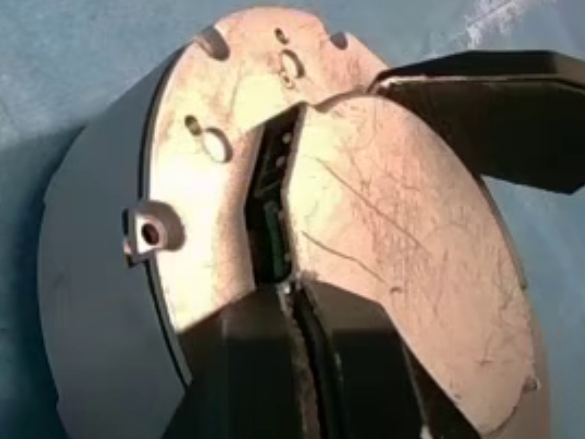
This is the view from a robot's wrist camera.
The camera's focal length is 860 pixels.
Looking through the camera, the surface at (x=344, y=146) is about twelve centimetres away.
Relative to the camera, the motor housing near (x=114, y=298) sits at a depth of ten centimetres.
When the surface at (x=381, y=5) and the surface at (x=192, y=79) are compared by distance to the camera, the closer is the surface at (x=192, y=79).
